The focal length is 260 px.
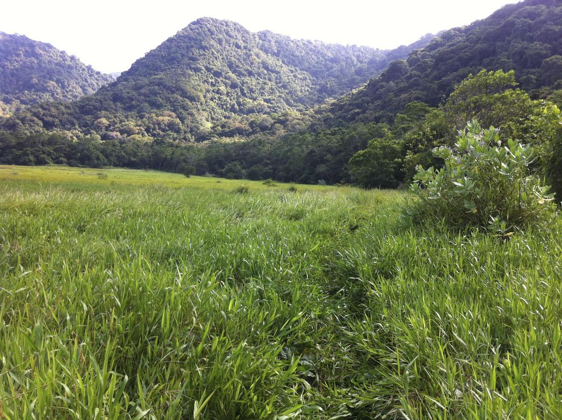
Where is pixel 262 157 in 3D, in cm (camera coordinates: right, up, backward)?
(-431, 1243, -6144)

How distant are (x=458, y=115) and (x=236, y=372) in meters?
20.3

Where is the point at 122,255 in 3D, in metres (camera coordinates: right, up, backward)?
(-1.57, -0.45, -2.57)

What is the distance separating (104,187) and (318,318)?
46.8 feet

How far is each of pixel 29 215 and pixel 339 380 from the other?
4784mm

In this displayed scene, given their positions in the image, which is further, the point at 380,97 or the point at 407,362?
the point at 380,97

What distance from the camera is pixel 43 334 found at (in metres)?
1.28

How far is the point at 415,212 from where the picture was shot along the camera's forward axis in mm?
3971

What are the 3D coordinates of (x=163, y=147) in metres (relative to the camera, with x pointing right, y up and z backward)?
(-31.06, 16.45, -68.50)

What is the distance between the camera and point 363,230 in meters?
4.48

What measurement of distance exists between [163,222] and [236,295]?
2706 mm

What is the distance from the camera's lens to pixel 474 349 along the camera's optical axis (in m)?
1.36

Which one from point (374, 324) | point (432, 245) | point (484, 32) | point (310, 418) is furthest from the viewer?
point (484, 32)

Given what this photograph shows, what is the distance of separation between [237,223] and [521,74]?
57.9 m

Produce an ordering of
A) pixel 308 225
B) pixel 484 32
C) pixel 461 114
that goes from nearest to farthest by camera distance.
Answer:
1. pixel 308 225
2. pixel 461 114
3. pixel 484 32

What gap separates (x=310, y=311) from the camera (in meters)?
2.24

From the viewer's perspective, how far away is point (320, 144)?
48.6m

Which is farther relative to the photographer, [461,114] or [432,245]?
[461,114]

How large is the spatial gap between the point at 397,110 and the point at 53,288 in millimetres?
61224

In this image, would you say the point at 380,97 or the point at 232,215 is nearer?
the point at 232,215

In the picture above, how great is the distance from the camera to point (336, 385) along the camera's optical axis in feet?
5.50

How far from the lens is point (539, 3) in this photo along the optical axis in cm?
5978

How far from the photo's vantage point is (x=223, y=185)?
65.3ft
